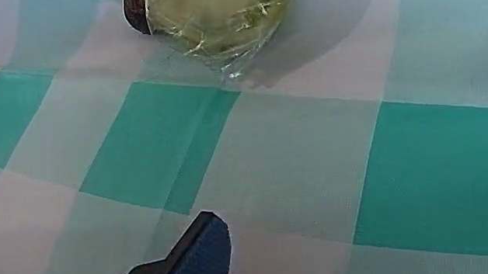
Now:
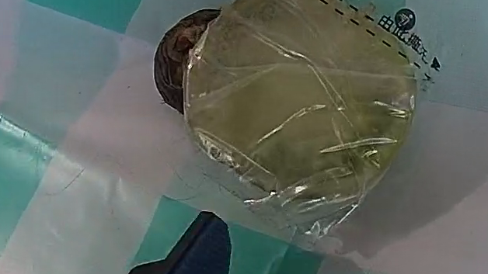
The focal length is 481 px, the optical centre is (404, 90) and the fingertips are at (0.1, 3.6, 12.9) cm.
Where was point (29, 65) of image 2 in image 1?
[29, 32]
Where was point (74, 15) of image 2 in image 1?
out of view
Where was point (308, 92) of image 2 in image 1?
out of view
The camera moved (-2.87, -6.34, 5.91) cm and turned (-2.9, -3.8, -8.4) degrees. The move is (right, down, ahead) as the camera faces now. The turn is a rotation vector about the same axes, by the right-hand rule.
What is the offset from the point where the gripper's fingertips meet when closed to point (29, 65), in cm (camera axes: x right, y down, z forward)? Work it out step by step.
In image 1: (29, 32)
Lens distortion: too large to triangulate
Depth ≈ 16.5 cm
Right of the camera ≈ -16.6 cm
Down from the camera ≈ -1.1 cm
From the fingertips = (right, down, depth) − fingertips = (-16.6, -1.1, 16.5) − (0.1, 3.6, 12.9) = (-16.7, -4.7, 3.6) cm
Between the fingers? no
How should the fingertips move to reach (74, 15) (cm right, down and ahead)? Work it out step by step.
In image 1: out of view, so can't triangulate
Depth ≈ 17.0 cm
Right of the camera ≈ -14.3 cm
Down from the camera ≈ -3.3 cm
From the fingertips = (right, down, depth) − fingertips = (-14.3, -3.3, 17.0) − (0.1, 3.6, 12.9) = (-14.4, -6.9, 4.1) cm
Between the fingers? no
